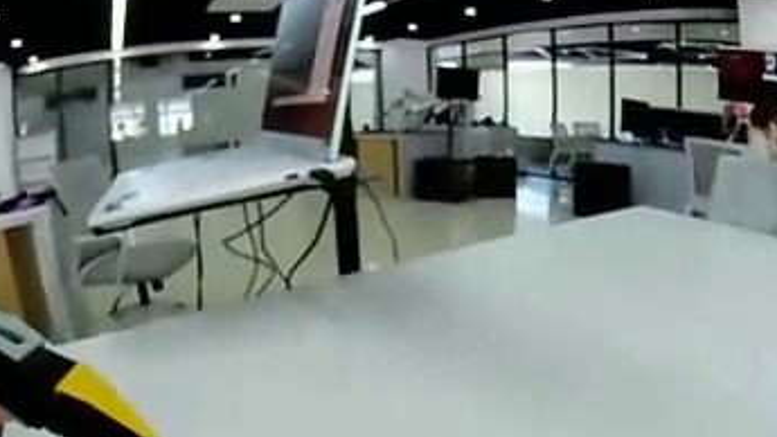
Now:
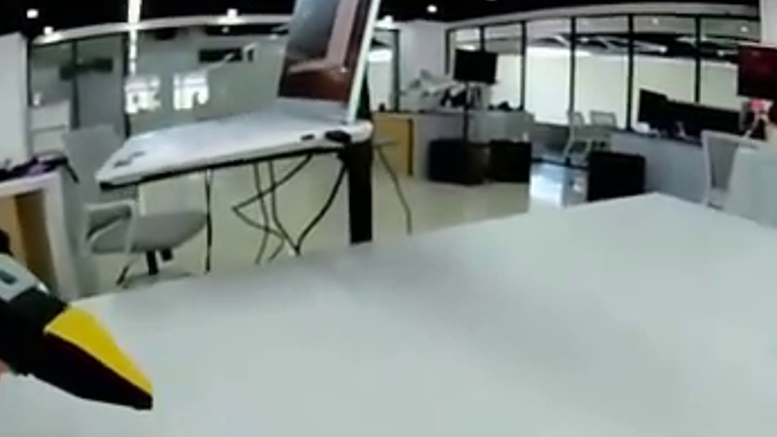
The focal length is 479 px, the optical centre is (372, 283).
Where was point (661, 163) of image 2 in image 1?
[645, 171]
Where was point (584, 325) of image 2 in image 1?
[570, 347]
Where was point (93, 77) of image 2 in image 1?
[78, 106]
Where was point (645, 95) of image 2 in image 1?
[627, 104]
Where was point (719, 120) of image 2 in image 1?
[702, 125]
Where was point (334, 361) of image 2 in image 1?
[327, 395]
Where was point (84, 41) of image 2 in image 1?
[68, 70]
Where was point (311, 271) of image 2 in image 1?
[302, 305]
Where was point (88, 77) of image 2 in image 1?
[74, 106]
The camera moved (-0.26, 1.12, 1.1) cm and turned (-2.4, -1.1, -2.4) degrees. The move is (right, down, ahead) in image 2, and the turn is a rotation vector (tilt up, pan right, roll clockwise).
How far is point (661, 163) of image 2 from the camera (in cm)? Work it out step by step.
In image 1: (645, 171)
Lens distortion: too large to triangulate
Depth ≈ 368.1 cm
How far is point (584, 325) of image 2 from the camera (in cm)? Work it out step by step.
In image 1: (570, 347)
Lens distortion: too large to triangulate
Depth ≈ 37.8 cm
